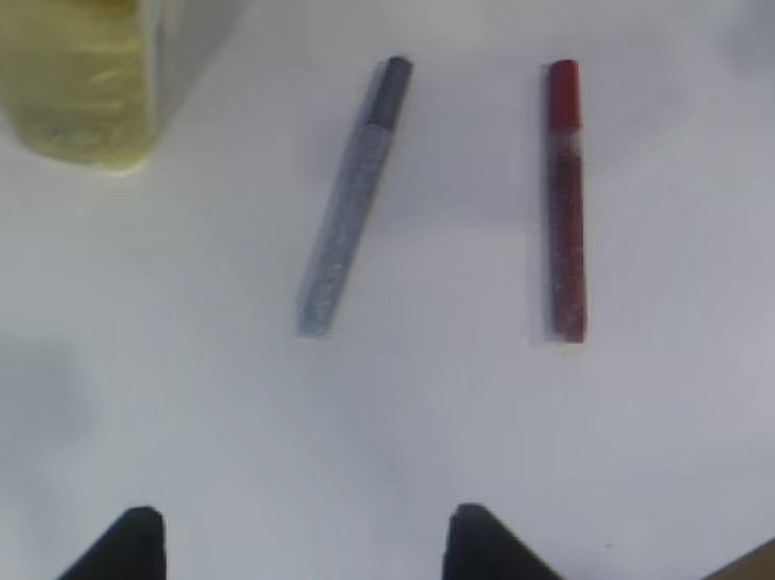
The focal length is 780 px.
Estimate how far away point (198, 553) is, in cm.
32.3
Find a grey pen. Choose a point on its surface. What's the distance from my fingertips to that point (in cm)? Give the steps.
Where the fingertips would meet: at (306, 560), depth ≈ 12.0 cm
Grey pen: at (366, 154), depth ≈ 34.8 cm
Ahead = object depth - fingertip depth = 34.8 - 12.0 = 22.8 cm
Right of the fingertips ≈ 3.1 cm
Down from the fingertips ≈ -12.1 cm
Straight-line distance = √(ahead² + right² + down²) = √(22.8² + 3.1² + (-12.1)²) = 26.0 cm
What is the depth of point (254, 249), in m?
0.341
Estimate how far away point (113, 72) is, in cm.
26.2
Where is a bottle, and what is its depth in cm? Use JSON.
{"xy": [64, 62], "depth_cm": 25.0}
